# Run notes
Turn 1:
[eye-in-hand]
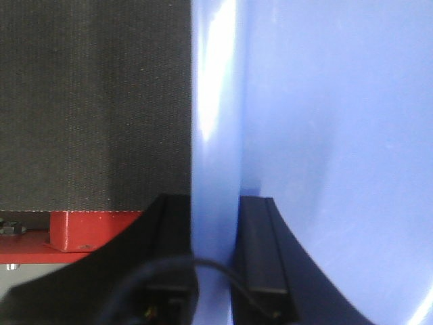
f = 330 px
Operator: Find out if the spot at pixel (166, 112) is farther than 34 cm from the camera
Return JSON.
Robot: {"answer": false}
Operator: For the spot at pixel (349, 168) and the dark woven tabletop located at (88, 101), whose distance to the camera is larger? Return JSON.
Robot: {"answer": "dark woven tabletop located at (88, 101)"}
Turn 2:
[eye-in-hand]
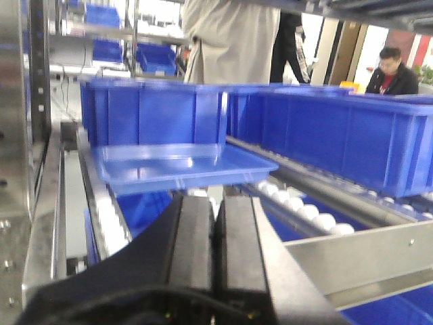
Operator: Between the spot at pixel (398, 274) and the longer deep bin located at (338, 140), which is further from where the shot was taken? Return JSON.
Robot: {"answer": "longer deep bin located at (338, 140)"}
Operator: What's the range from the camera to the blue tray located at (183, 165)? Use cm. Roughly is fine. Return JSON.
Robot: {"answer_cm": 70}
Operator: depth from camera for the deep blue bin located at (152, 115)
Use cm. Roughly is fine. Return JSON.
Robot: {"answer_cm": 76}
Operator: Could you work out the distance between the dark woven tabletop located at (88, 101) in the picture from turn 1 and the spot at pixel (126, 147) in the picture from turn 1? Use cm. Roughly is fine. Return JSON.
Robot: {"answer_cm": 4}
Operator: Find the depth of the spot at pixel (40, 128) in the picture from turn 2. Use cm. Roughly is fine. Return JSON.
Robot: {"answer_cm": 84}
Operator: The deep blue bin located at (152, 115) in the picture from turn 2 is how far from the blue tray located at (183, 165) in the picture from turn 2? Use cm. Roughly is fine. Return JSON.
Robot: {"answer_cm": 15}
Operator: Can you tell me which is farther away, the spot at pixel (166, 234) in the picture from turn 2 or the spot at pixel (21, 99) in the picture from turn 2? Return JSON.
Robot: {"answer": "spot at pixel (21, 99) in the picture from turn 2"}
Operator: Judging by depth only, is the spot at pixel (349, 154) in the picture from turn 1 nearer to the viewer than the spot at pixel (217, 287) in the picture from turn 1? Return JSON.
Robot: {"answer": false}
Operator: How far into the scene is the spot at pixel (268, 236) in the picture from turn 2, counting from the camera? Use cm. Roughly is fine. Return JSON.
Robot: {"answer_cm": 9}
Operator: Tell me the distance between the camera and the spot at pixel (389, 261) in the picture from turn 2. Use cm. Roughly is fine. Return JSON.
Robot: {"answer_cm": 45}
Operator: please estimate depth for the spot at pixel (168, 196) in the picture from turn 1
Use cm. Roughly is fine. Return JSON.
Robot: {"answer_cm": 10}
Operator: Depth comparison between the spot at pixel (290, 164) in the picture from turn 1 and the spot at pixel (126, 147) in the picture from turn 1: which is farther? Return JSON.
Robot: {"answer": "spot at pixel (126, 147) in the picture from turn 1"}
